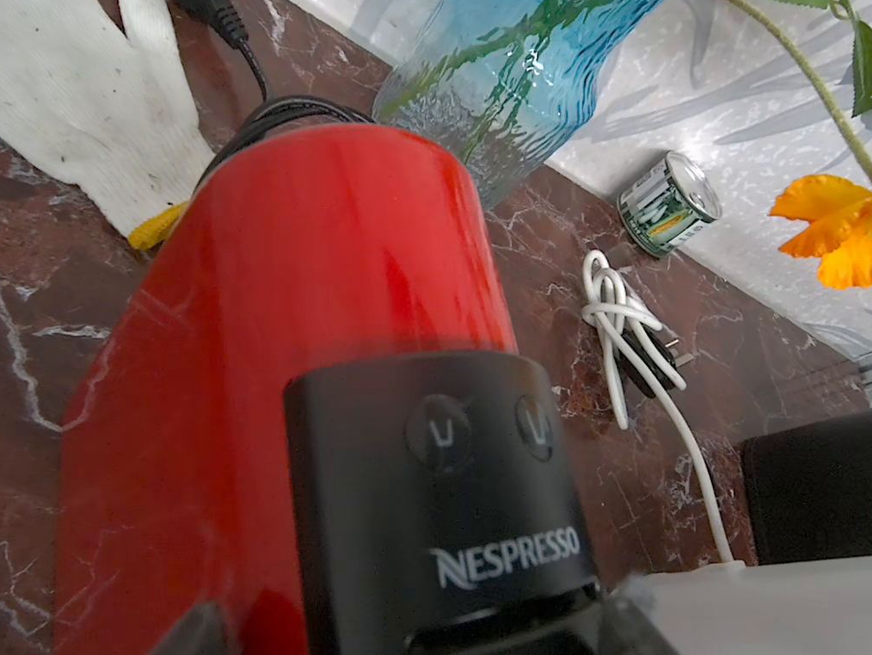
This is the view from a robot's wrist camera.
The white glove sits 29.8 centimeters from the camera.
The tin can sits 54.1 centimeters from the camera.
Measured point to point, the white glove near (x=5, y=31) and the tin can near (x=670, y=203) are 51.5 centimeters apart.
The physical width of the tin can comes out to 9.0 centimeters.
